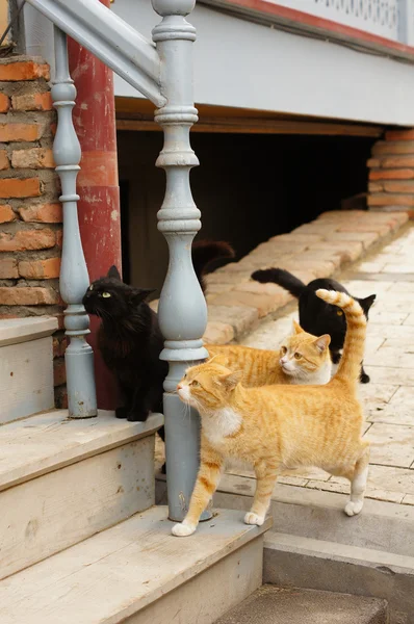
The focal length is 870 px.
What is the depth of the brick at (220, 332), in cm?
468.8
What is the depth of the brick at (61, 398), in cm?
312.1
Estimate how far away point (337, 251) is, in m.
6.352
